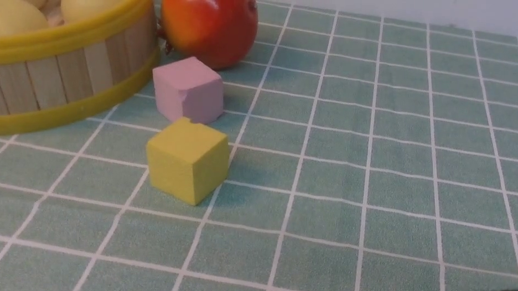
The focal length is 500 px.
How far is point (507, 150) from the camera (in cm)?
39.8
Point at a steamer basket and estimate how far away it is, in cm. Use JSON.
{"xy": [29, 82], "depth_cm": 33.2}
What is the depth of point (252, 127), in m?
0.386
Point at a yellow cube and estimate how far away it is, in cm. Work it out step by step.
Pixel: (186, 150)
Endpoints: (148, 141), (225, 178)
Span in pixels = √((225 - 148)² + (178 - 141)²) = 85 px
Physical span ≈ 5.5 cm
Distance = focal length · physical span / span in pixels = 500 · 5.5 / 85 = 32.4 cm
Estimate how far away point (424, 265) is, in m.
0.299
